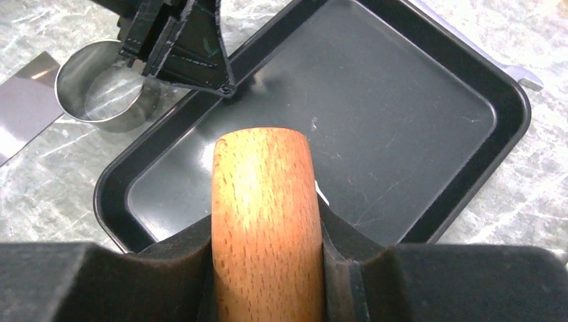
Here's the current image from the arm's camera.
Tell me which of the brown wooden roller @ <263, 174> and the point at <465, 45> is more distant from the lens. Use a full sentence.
Given the brown wooden roller @ <263, 174> and the point at <465, 45>, the farther one from the lens is the point at <465, 45>.
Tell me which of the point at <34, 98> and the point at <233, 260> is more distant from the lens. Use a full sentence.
Given the point at <34, 98> and the point at <233, 260>, the farther one from the lens is the point at <34, 98>.
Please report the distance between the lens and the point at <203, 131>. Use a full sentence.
From where the picture was taken, the point at <203, 131> is about 280 millimeters away.
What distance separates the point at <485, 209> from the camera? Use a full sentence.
The depth of the point at <485, 209> is 259 millimeters.
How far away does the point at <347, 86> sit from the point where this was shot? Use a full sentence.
The point at <347, 86> is at a depth of 288 millimeters.
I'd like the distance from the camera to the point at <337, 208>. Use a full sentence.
The point at <337, 208> lies at roughly 261 millimeters from the camera.
